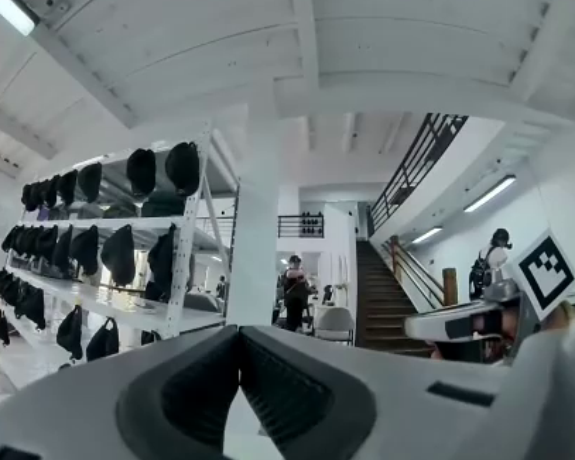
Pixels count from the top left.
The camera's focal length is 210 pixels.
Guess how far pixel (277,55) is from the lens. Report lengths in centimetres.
139.7
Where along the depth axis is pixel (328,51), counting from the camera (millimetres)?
1370
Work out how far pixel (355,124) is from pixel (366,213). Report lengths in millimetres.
3097
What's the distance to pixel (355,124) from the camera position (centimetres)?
576.8
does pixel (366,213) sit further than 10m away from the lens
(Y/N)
N
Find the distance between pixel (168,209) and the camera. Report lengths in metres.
1.030
